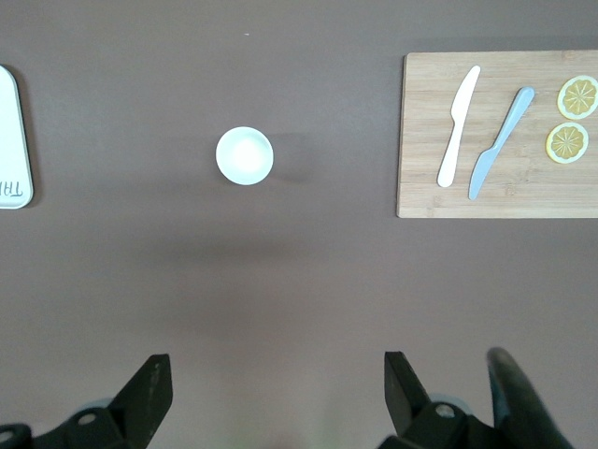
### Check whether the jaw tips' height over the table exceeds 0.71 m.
no

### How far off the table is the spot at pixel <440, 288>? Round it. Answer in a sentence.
It's 0.00 m up.

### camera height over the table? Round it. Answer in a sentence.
It's 0.56 m up.

